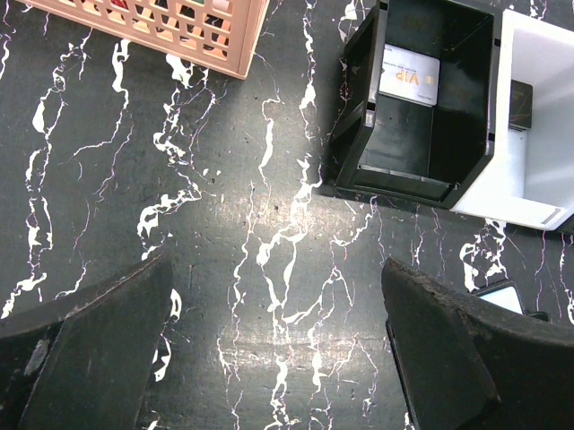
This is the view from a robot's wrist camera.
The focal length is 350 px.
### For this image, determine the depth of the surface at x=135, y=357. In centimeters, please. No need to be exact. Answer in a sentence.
The surface at x=135, y=357 lies at roughly 11 centimetres from the camera.

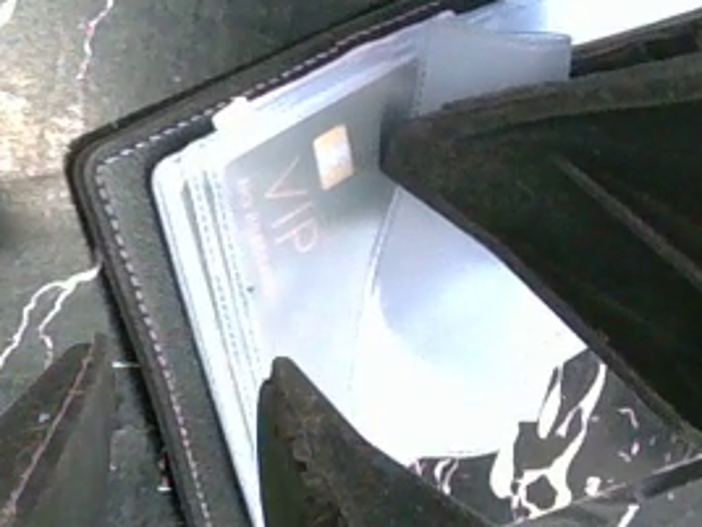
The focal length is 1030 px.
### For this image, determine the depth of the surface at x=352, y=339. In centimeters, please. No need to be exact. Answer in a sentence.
The surface at x=352, y=339 lies at roughly 22 centimetres from the camera.

